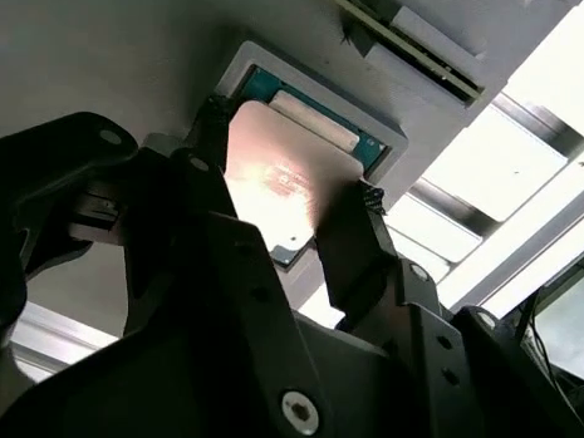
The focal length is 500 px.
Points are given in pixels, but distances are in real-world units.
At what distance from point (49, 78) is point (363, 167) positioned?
0.322ft

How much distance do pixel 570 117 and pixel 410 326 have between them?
115mm

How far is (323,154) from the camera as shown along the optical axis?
0.144 metres

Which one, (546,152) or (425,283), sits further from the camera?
(546,152)

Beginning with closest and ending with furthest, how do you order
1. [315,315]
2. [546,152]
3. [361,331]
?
[361,331]
[546,152]
[315,315]

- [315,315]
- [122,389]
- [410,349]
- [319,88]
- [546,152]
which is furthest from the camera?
[315,315]

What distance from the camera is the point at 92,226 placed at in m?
0.103

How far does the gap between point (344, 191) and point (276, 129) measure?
0.093ft

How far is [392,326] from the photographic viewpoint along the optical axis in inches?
4.07

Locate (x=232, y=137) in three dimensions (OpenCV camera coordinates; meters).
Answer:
(-0.017, -0.023, 0.138)

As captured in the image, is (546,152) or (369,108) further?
(546,152)

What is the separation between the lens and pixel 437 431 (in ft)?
0.241

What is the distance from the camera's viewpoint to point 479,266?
0.669ft

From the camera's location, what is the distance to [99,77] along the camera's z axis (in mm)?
143

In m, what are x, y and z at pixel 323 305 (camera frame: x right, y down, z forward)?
(0.012, 0.035, 0.206)

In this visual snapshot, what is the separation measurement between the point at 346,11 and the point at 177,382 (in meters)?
0.111

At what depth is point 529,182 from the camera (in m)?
0.183

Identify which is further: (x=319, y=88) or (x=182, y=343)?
(x=319, y=88)

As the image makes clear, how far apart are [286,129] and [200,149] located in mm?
31

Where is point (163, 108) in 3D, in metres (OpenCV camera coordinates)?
(-0.040, -0.034, 0.150)

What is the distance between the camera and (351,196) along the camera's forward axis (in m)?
0.149

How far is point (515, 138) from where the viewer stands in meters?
0.173

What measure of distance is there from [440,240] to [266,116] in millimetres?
93
